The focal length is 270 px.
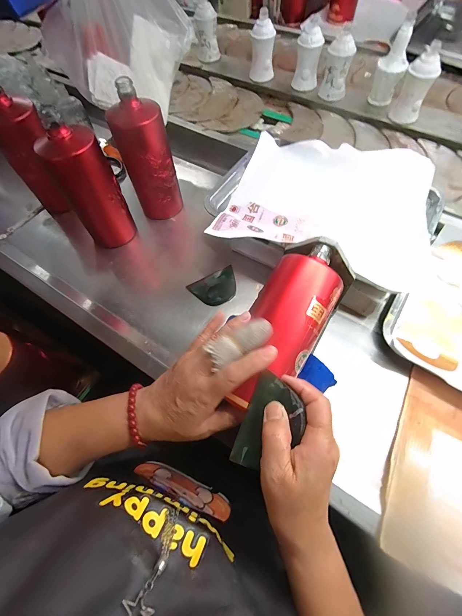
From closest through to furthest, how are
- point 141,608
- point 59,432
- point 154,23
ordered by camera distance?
point 141,608
point 59,432
point 154,23

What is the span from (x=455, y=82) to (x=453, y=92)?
0.130 feet

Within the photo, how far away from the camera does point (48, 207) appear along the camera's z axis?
54.4 cm

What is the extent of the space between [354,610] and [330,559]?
0.047m

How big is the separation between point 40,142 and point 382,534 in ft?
2.100

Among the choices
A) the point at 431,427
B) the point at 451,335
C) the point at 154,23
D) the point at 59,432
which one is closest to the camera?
the point at 59,432

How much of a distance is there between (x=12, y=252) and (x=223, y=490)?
0.551 metres

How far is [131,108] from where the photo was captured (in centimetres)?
39.3

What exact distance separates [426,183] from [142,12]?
1.830 feet

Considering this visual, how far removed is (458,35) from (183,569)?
1.327m

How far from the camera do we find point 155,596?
180 mm

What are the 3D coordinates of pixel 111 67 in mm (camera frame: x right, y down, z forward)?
(-209, -419, 475)

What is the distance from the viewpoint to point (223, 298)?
0.434m

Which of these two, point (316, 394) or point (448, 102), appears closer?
point (316, 394)

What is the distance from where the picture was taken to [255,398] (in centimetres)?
25.7

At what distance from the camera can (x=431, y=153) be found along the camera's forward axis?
559 mm

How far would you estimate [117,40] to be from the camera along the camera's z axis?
45.5 cm

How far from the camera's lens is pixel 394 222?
47.7cm

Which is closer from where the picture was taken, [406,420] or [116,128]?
[406,420]

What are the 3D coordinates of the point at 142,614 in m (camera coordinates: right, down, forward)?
(-0.055, 0.190, 0.168)

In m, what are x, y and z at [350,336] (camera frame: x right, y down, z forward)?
(0.184, 0.044, 0.417)

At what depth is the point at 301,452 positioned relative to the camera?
21.4cm

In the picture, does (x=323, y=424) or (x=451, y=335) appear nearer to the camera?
(x=323, y=424)
